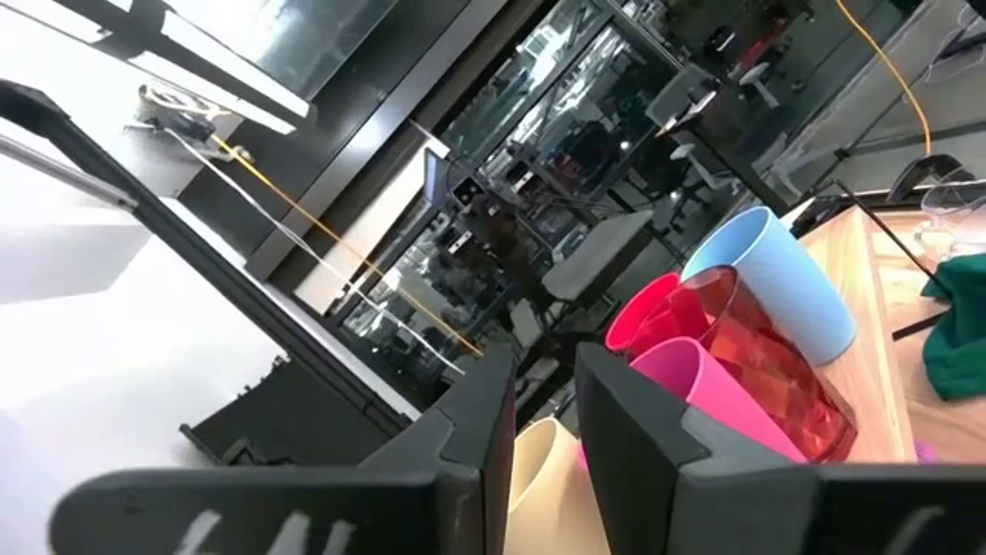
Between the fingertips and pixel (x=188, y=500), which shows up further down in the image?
Pixel (x=188, y=500)
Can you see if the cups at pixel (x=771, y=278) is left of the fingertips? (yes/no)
No
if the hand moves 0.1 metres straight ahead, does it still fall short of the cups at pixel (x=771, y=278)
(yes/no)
Yes
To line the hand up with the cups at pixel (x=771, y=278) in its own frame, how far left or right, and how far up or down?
0.164 metres to the right, then 0.059 metres down
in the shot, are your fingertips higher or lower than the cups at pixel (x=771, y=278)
Lower
